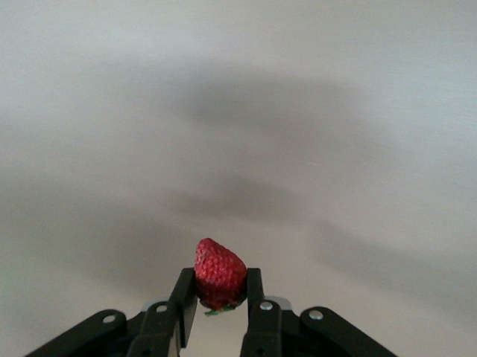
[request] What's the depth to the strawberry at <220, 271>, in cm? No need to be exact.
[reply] Approx. 14 centimetres
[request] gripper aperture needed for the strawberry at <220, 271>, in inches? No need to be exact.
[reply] Approx. 1 inch
